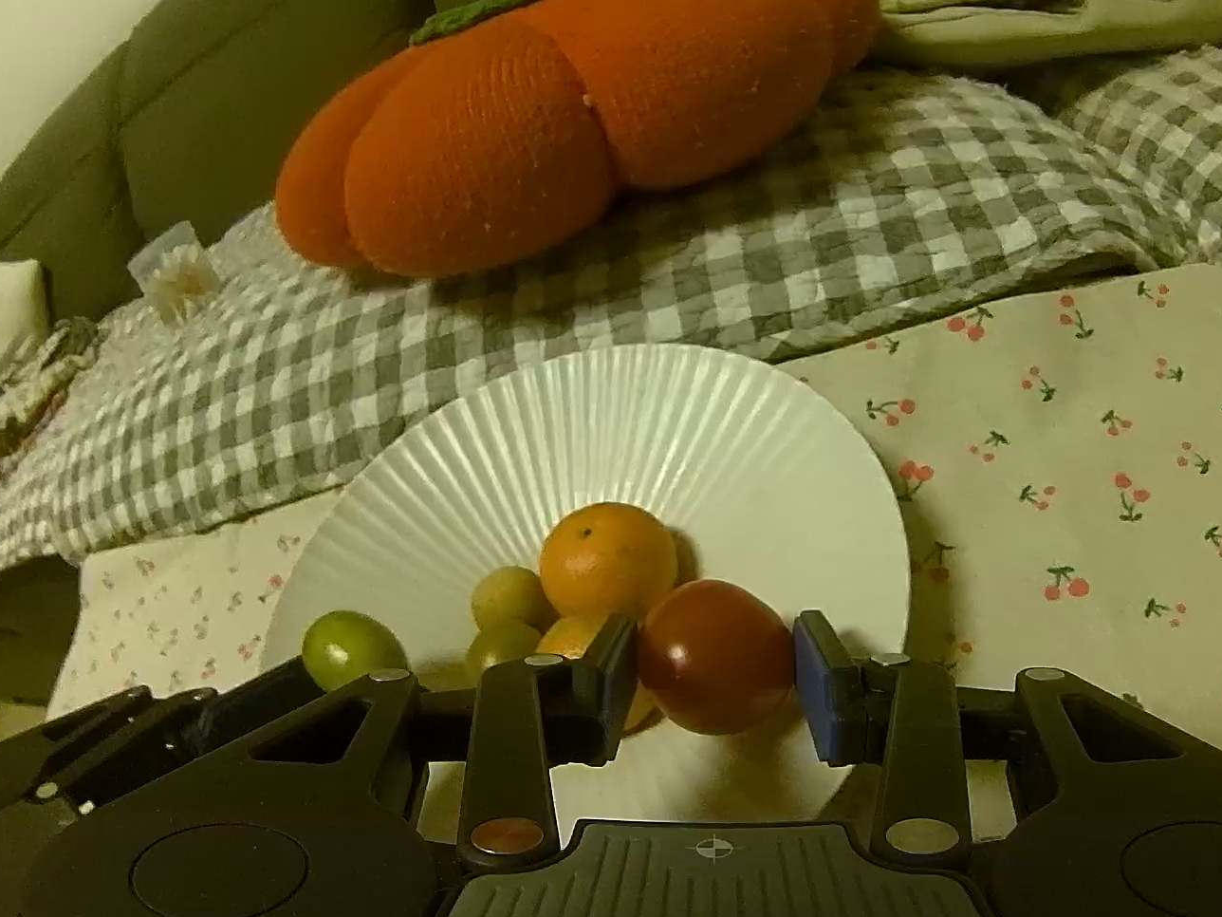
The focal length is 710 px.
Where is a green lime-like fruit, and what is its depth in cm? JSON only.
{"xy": [351, 648], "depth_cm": 15.3}
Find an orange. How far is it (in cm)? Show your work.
Position in the image: (607, 558)
Edges: (539, 559), (678, 562)
Apparent size = √((678 - 539)² + (562 - 559)²) = 139 px
True size ≈ 4.2 cm
Depth = focal length × true size / apparent size = 710 × 4.2 / 139 = 21.5 cm
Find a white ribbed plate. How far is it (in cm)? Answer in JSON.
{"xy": [621, 421], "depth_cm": 24.8}
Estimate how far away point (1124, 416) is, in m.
0.218
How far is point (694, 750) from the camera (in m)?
0.172
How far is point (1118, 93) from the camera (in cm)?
33.4
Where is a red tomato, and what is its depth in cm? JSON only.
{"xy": [716, 663], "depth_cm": 12.8}
